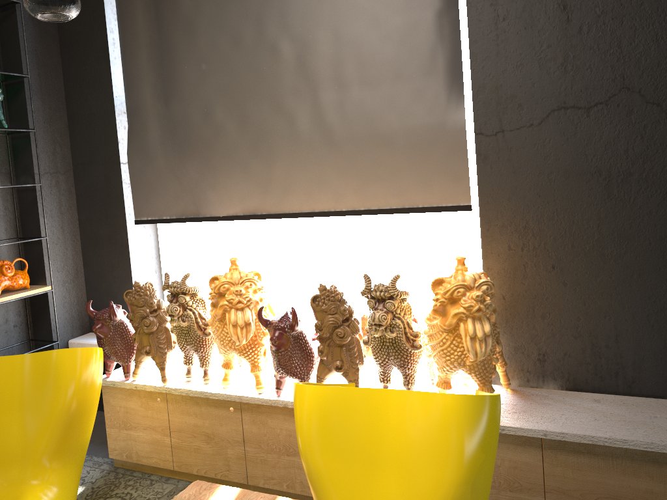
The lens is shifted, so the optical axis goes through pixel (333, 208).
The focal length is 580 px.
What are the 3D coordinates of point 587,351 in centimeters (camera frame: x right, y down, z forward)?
(108, 61, 245)

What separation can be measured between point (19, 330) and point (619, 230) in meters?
3.55

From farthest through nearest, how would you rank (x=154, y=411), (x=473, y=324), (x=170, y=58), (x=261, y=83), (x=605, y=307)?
(x=170, y=58) → (x=261, y=83) → (x=154, y=411) → (x=605, y=307) → (x=473, y=324)

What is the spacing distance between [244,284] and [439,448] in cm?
128

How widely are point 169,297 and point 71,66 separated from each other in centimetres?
196

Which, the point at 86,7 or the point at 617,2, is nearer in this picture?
the point at 617,2

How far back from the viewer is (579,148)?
2.39 metres

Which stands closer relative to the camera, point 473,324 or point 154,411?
point 473,324

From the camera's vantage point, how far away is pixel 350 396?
69.7 inches

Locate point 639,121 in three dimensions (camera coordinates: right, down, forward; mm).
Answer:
(1217, -346, 2293)

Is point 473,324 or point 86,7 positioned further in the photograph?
point 86,7

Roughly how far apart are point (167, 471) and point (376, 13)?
8.62 ft

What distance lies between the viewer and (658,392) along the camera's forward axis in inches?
92.6

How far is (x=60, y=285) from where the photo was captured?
3810 mm

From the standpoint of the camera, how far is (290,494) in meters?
2.72

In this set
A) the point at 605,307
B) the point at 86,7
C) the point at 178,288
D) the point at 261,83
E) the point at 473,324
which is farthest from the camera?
the point at 86,7

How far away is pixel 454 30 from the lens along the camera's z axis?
2.81m

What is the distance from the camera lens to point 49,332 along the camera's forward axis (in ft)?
12.3

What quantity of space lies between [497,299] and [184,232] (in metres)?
3.11

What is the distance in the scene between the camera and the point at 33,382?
242 centimetres

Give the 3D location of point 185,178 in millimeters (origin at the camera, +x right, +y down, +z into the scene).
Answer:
(-910, -186, 3555)

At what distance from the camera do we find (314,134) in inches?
123

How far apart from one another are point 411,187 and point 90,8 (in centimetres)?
243
